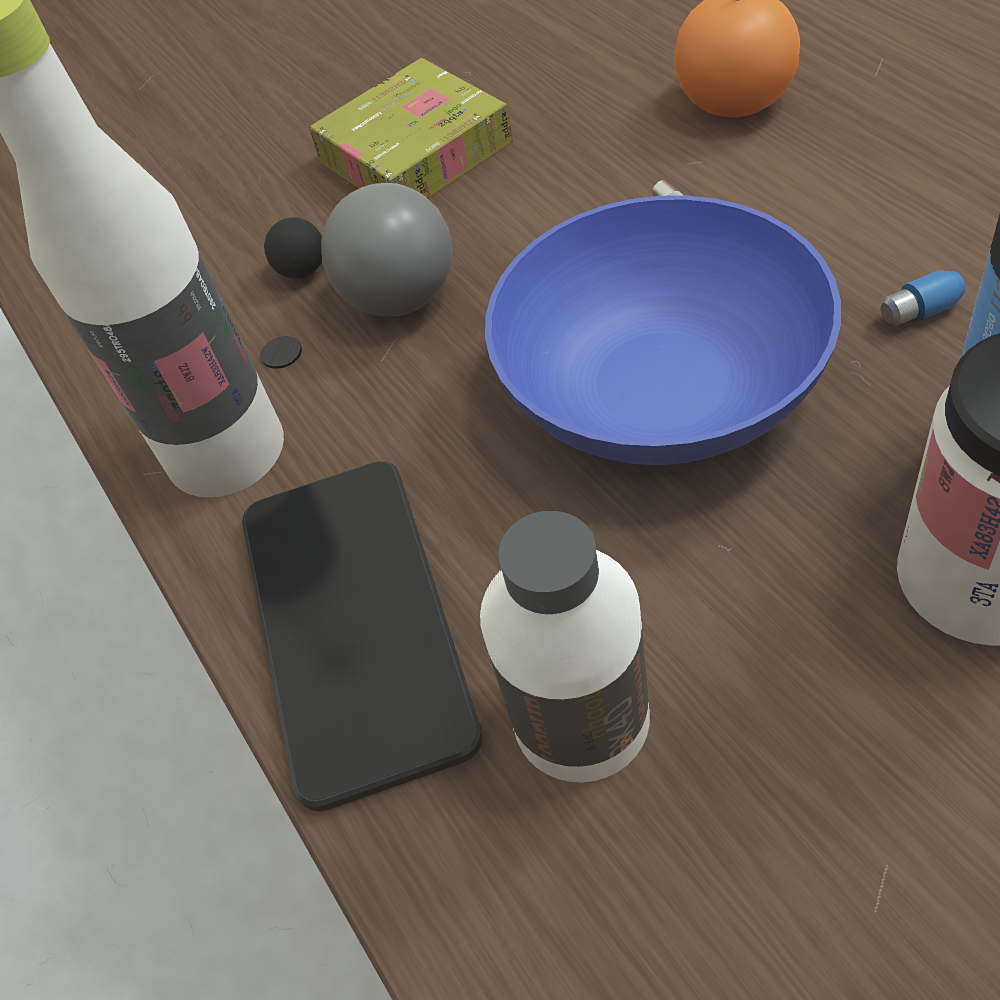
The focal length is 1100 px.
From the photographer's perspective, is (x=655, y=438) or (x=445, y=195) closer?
(x=655, y=438)

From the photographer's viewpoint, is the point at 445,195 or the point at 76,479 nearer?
the point at 445,195

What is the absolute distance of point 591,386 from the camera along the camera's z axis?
52.6 centimetres

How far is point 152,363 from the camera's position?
45.3 cm

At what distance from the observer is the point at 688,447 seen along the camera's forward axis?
0.443m

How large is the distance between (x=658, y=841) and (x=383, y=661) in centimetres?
13.0

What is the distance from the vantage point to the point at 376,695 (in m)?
0.440

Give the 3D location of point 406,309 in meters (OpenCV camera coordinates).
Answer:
(-0.047, -0.097, 0.558)

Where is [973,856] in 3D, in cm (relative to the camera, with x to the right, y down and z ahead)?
(16.3, 12.2, 37.8)

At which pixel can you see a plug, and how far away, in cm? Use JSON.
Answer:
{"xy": [923, 297], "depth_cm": 51.2}

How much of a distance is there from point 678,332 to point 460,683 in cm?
21.2

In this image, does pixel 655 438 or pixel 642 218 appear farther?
pixel 642 218

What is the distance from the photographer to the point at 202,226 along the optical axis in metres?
0.654

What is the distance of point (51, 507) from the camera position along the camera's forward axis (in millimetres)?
1393

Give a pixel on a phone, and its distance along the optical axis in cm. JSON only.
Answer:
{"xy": [356, 638], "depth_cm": 45.7}

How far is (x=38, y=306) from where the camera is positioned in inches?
24.88

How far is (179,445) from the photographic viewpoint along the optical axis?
0.495m

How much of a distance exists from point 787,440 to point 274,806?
783 millimetres

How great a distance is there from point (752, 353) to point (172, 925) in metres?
0.832
